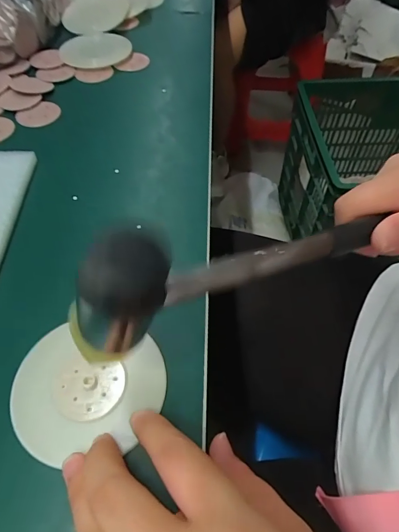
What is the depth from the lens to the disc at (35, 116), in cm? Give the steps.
Edges: (19, 124), (59, 106)
Physical size across the line of sight: about 4.5 cm
Apparent size = sqrt((59 - 19)^2 + (124 - 106)^2) = 44 px
Focal length: about 360 px
Distance = focal length * physical size / apparent size = 360 * 4.5 / 44 = 36.8 cm
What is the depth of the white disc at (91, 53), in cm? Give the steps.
Edges: (59, 55), (132, 47)
Physical size across the line of sight: about 9.2 cm
Apparent size = sqrt((132 - 59)^2 + (55 - 47)^2) = 73 px
Distance = focal length * physical size / apparent size = 360 * 9.2 / 73 = 45.4 cm
